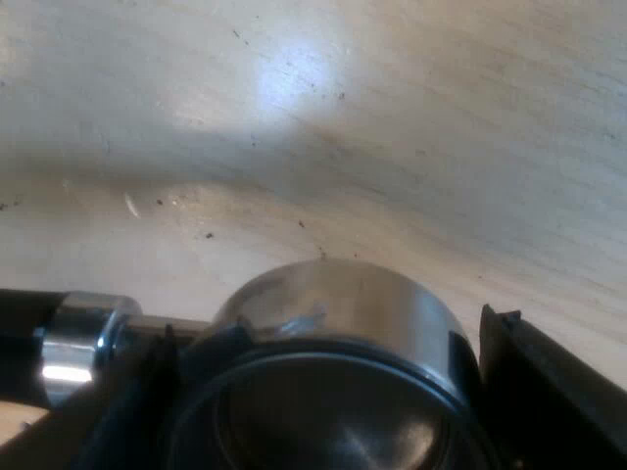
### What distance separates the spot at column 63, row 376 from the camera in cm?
12.6 centimetres

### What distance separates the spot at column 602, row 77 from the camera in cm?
19.2 centimetres

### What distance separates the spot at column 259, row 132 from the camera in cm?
20.9 centimetres

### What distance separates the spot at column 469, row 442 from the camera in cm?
10.6 centimetres

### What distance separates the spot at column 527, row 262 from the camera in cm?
21.7 centimetres

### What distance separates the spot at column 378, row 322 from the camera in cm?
10.7 centimetres

